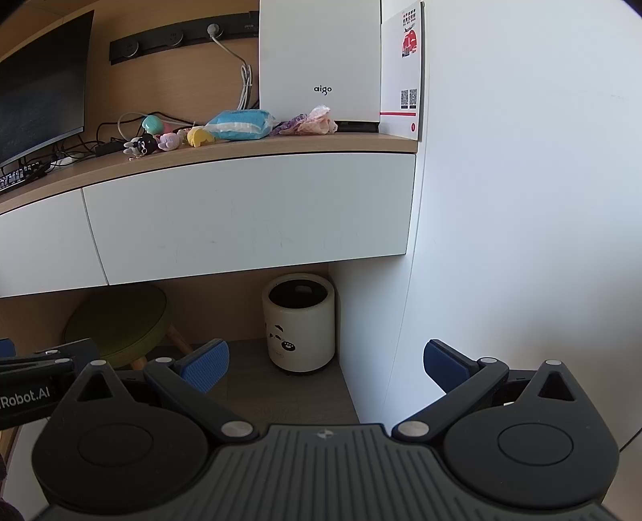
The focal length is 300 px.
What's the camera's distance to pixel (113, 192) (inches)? 12 inches, roughly.
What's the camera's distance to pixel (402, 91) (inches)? 14 inches, roughly.
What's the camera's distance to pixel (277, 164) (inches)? 14 inches, roughly.
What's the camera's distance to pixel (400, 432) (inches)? 2 inches, roughly.
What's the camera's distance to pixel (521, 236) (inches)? 9 inches, roughly.
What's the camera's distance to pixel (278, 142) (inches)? 13 inches, roughly.
